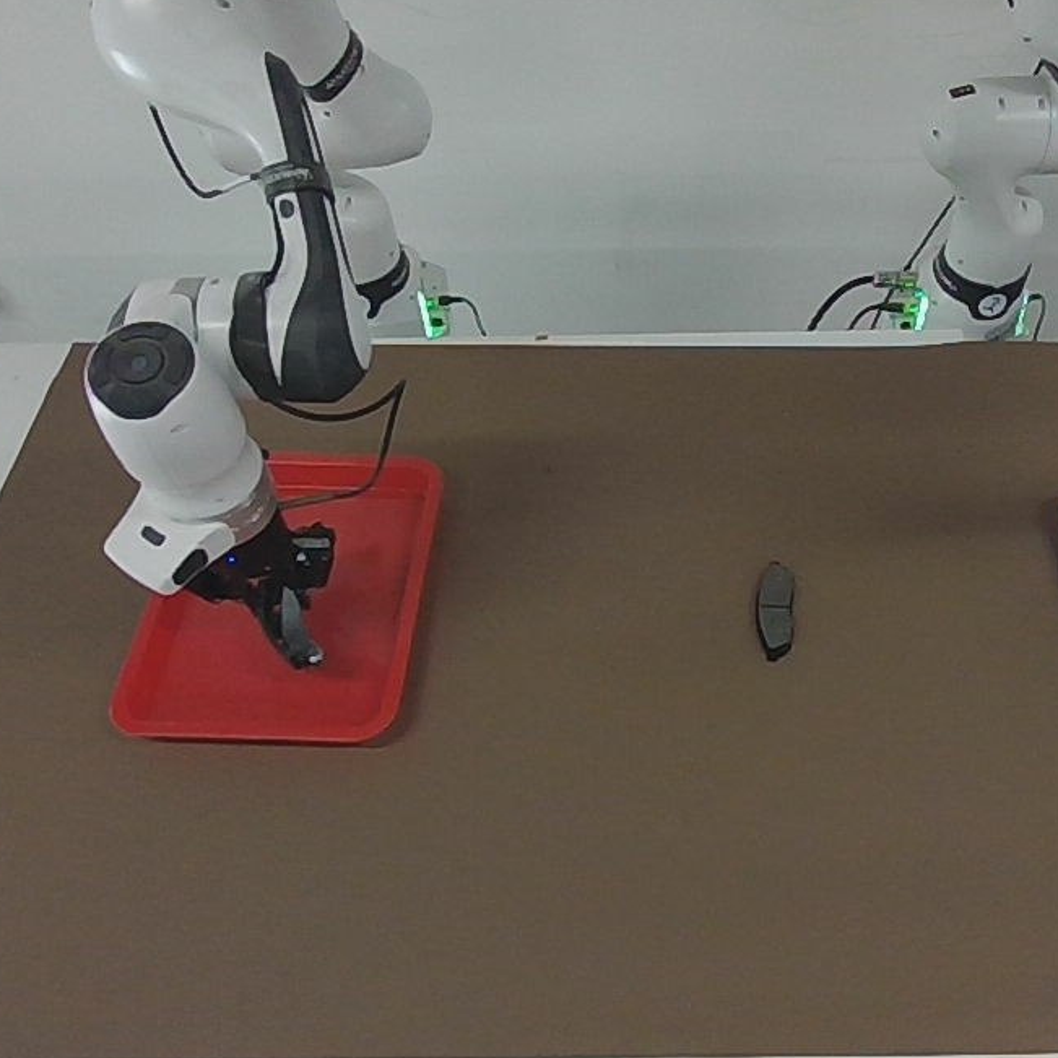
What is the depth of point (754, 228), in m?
1.858
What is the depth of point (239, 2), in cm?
74.3
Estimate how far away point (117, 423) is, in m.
0.662
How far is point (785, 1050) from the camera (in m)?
0.786
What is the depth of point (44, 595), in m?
1.016
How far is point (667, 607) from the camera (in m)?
1.023
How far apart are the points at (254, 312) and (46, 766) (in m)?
0.492
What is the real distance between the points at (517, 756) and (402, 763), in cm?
10.6
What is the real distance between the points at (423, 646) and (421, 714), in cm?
7.2
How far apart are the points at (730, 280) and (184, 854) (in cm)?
144.2
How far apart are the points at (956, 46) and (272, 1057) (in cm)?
163.3
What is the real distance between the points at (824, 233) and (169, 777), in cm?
145.0
